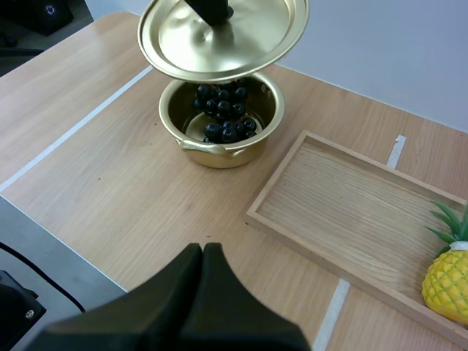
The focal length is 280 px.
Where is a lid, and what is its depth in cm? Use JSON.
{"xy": [251, 33], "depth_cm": 26.9}
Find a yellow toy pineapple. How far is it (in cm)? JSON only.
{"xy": [446, 281], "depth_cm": 25.9}
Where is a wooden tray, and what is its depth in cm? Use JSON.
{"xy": [352, 213], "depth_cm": 35.2}
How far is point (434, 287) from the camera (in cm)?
26.5
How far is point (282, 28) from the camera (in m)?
0.269
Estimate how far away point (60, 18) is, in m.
1.855
